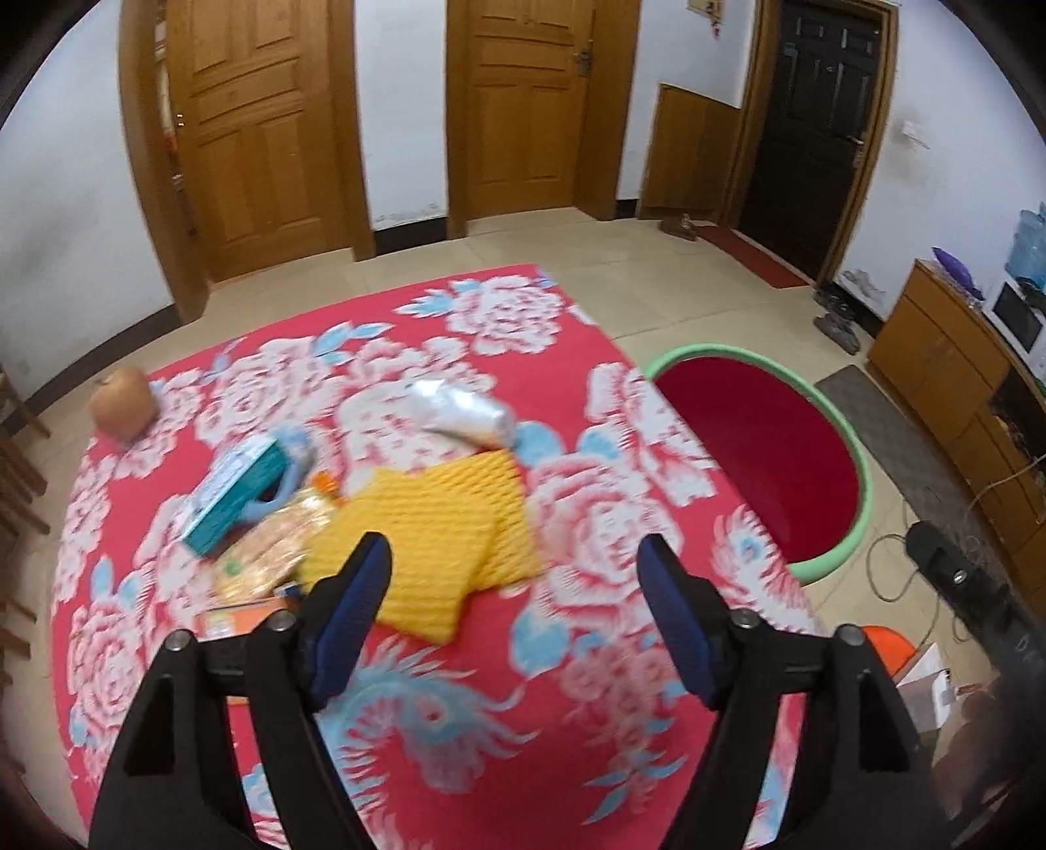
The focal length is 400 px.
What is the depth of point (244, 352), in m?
0.323
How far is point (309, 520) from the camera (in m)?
0.197
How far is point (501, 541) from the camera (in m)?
0.199
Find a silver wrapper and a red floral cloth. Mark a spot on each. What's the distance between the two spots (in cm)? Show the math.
Silver wrapper: pixel (441, 405), depth ≈ 24.8 cm
Red floral cloth: pixel (554, 727), depth ≈ 15.1 cm
Offset across the image ≈ 16.8 cm
Depth offset = 24.8 − 15.1 = 9.7 cm
Total distance = √(offset across the image² + depth offset²) = √(16.8² + 9.7²) = 19.4 cm
